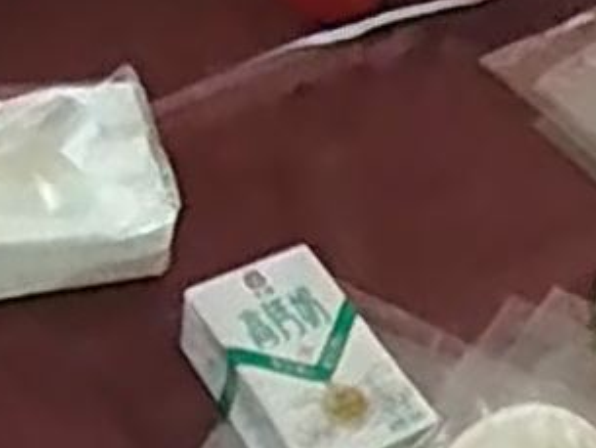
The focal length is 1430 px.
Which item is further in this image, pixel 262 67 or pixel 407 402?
pixel 262 67

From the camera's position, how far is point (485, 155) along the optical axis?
0.743 metres

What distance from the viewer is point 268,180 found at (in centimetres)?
71.5

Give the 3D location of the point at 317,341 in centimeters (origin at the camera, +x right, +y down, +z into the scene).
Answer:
(0.8, 4.9, 61.3)

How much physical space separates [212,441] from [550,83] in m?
0.294

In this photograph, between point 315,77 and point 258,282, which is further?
point 315,77

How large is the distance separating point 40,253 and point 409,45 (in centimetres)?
26.2

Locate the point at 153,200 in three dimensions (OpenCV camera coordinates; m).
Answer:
(-0.065, -0.010, 0.635)

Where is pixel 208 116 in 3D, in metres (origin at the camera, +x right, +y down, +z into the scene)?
(-0.046, -0.055, 0.728)

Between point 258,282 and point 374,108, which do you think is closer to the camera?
point 258,282

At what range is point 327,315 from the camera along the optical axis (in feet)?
2.043

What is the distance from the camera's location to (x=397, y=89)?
0.769 meters

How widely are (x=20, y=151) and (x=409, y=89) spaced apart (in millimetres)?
242

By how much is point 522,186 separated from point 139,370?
22.5cm

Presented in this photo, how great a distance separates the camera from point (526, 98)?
30.57 inches

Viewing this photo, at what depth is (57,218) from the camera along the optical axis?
0.621 metres

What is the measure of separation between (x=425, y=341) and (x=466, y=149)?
12.3 cm

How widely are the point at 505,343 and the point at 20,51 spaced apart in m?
0.321

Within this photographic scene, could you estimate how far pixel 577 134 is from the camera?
2.502 feet

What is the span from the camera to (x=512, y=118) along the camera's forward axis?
765 mm

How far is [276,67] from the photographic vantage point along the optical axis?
76.4 centimetres
